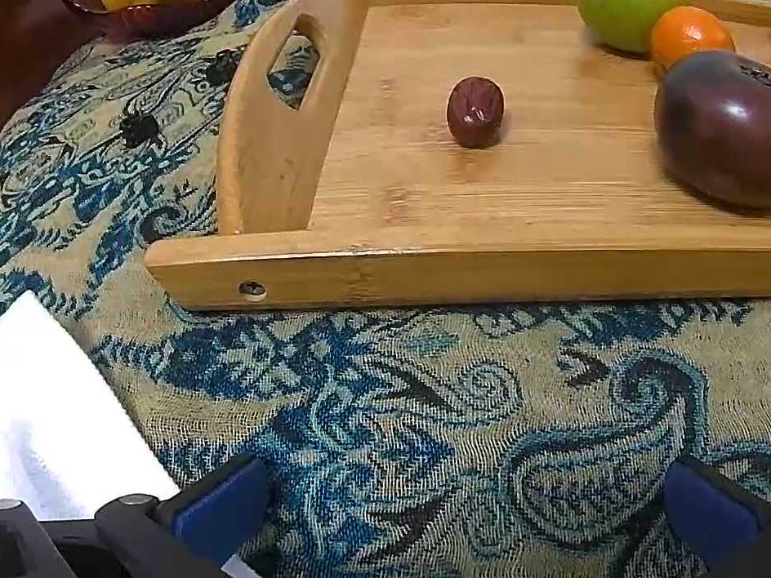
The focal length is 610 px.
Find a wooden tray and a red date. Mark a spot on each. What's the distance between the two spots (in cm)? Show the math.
Wooden tray: at (348, 200), depth ≈ 20.7 cm
Red date: at (474, 112), depth ≈ 22.0 cm
Difference across the image ≈ 5.7 cm
Depth difference = 22.0 - 20.7 = 1.3 cm
Distance = sqrt(difference across the image^2 + depth difference^2) = sqrt(5.7^2 + 1.3^2) = 5.8 cm
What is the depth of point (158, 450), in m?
0.152
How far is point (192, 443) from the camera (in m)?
0.155
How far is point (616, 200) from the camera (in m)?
0.208
